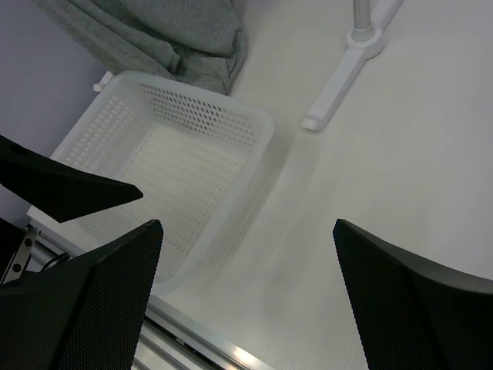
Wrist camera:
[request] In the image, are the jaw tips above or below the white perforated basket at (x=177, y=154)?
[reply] below
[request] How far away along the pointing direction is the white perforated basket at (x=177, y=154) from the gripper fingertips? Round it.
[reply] 32 cm
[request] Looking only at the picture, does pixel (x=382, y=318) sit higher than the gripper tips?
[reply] no
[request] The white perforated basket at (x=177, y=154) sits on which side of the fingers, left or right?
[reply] left
